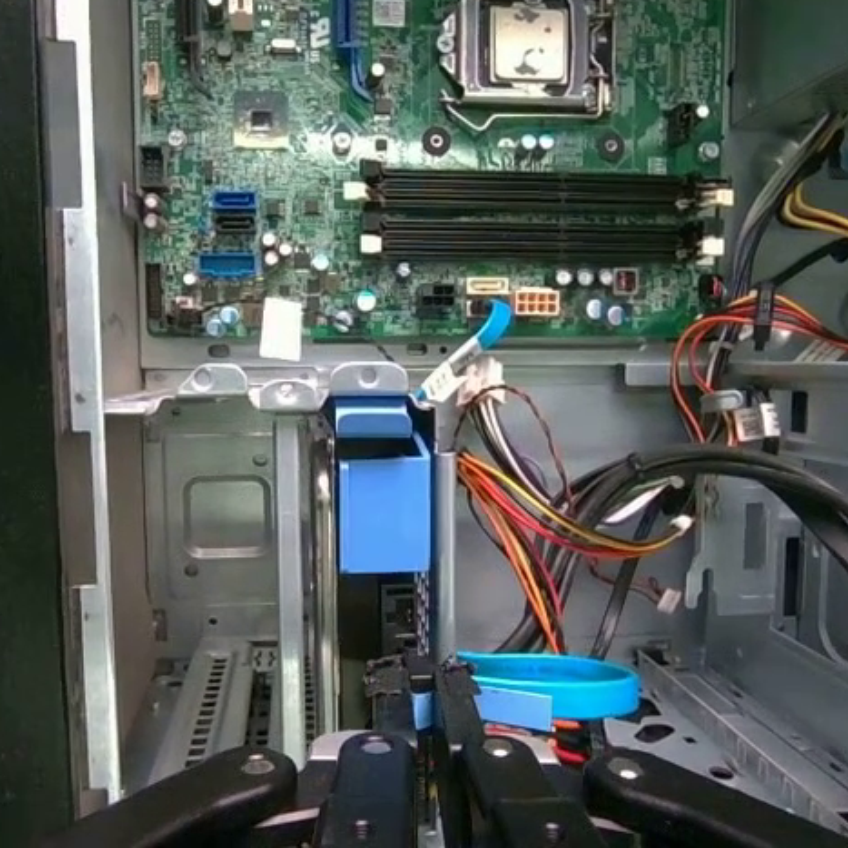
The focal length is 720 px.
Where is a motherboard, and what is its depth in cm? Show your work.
Position in the image: (387, 153)
Edges: (138, 158), (719, 158)
Size in pixels = 719 - 138 = 581 px
Real size ≈ 24.5 cm
Distance = focal length * real size / size in pixels = 720 * 24.5 / 581 = 30.4 cm
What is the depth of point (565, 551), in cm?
27.2
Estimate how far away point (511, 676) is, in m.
0.210
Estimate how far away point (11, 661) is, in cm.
14.3
